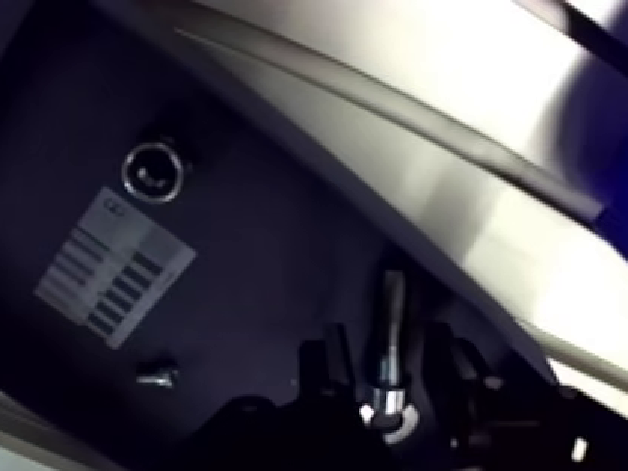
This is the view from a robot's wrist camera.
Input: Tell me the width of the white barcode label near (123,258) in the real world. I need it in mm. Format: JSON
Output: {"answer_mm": 36}
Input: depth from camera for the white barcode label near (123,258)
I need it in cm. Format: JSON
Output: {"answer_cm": 18.0}
